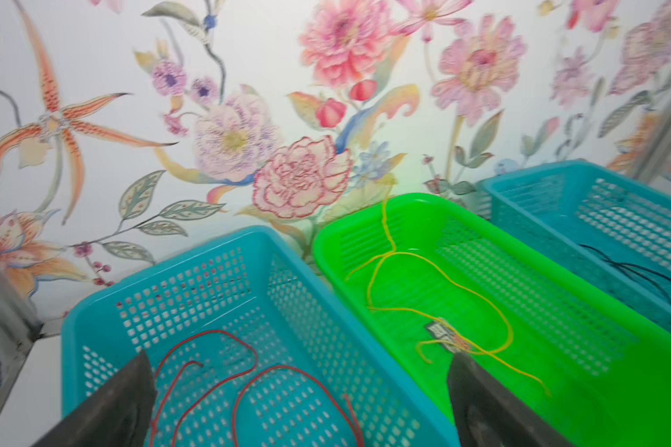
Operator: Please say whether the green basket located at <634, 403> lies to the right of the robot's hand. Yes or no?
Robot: Yes
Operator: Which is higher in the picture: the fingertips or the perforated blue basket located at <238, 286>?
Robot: The perforated blue basket located at <238, 286> is higher in the picture.
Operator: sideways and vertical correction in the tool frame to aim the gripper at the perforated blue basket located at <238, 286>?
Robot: The alignment correction needed for the perforated blue basket located at <238, 286> in the tool frame is 9.4 cm left and 22.3 cm down.
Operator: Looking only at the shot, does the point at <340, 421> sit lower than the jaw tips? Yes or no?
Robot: Yes.
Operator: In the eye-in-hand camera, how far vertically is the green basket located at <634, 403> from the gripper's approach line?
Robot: That's 23.1 cm down, gripper frame.
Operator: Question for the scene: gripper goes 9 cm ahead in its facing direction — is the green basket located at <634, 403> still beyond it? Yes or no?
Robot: Yes
